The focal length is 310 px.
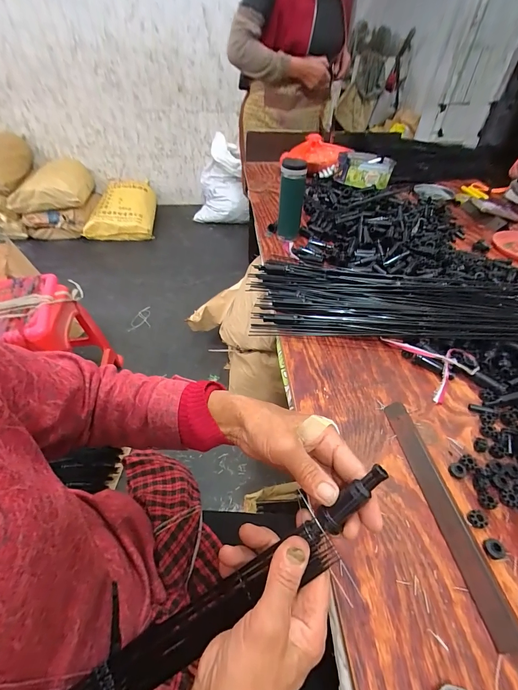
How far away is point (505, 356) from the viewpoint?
0.528 metres

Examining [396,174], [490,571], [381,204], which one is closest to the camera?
[490,571]

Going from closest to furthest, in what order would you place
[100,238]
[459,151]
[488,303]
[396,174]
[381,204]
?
[488,303], [381,204], [396,174], [459,151], [100,238]

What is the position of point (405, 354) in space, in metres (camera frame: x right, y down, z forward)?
(0.260, 0.016, 0.546)

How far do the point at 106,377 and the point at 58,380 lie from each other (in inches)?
2.58

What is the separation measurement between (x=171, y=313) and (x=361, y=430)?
1.590 meters

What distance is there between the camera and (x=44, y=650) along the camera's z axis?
210 millimetres

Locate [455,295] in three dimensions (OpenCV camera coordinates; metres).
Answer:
(0.386, -0.098, 0.606)

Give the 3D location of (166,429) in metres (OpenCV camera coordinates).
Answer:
(-0.101, 0.093, 0.335)

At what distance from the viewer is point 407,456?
41.9 centimetres

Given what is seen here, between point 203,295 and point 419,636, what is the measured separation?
191.0cm

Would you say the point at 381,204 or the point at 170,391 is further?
the point at 381,204

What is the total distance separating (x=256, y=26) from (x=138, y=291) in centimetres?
146.4

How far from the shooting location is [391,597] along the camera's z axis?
0.315 metres

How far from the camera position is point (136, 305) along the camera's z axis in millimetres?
1904

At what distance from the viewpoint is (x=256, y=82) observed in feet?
4.187

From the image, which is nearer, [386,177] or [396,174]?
[386,177]

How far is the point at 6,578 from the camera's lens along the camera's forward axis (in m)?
0.169

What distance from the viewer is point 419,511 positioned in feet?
1.224

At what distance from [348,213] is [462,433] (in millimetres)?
688

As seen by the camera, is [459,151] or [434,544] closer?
[434,544]

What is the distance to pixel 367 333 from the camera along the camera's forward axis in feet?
1.880

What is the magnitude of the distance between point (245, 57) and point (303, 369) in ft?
4.637
